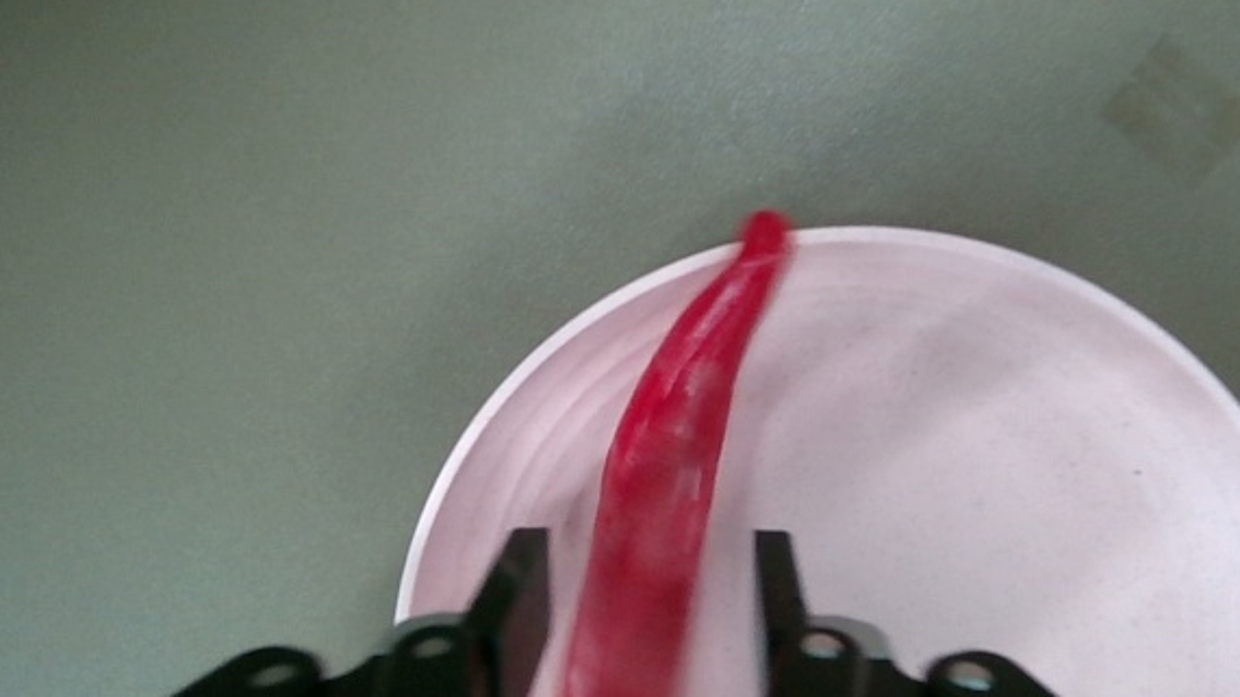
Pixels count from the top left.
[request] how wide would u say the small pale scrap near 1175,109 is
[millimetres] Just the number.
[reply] 27
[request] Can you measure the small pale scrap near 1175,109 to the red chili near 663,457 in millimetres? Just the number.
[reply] 139
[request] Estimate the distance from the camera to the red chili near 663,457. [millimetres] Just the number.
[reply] 185
